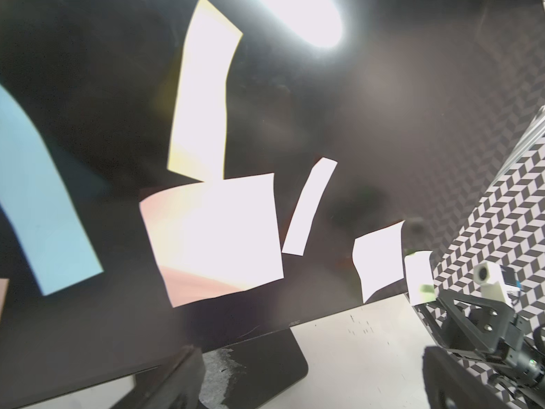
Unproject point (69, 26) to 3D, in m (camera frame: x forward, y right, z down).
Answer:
(0.103, -0.081, -0.067)

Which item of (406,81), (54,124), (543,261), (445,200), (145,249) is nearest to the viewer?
(54,124)

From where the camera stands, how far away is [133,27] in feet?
0.366

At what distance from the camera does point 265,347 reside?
0.419 m

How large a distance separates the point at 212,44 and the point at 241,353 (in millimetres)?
416

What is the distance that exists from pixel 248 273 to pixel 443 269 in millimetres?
768

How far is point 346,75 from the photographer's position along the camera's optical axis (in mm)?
172

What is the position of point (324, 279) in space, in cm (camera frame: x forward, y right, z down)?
(27.2, 6.4, 8.5)

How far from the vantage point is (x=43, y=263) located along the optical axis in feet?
0.415

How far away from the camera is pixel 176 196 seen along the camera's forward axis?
0.156 meters

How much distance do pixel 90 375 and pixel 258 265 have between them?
0.144 m

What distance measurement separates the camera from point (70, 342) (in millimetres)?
165

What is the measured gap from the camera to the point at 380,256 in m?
0.310

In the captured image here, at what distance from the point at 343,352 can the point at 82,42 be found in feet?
1.905

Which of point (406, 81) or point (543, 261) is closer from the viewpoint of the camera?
point (406, 81)

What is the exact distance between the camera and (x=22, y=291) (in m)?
0.141

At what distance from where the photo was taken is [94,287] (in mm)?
159

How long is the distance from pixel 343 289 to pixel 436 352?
230 millimetres

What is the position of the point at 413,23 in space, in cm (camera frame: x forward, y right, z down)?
(17.8, 11.1, -13.3)

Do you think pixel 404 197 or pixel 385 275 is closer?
pixel 404 197

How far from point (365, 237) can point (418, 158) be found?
0.349 feet

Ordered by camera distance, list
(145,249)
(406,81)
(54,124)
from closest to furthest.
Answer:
(54,124)
(145,249)
(406,81)

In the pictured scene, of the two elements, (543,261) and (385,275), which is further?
(543,261)
